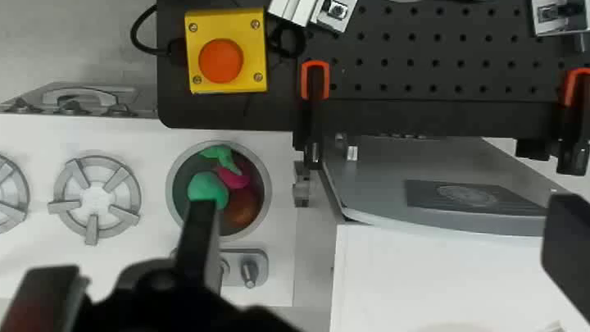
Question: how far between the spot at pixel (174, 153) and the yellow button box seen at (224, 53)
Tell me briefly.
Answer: Looks like 16.9 inches.

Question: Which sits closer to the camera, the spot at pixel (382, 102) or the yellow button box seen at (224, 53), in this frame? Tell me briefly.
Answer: The closer one is the yellow button box seen at (224, 53).

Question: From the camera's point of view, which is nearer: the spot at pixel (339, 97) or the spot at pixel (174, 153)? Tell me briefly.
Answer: The spot at pixel (339, 97).

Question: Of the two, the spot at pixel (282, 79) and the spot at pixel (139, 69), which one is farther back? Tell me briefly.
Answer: The spot at pixel (139, 69) is the farther one.

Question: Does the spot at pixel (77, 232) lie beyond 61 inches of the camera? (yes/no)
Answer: no

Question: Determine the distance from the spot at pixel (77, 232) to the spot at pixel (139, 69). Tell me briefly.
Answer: ~20.7 inches

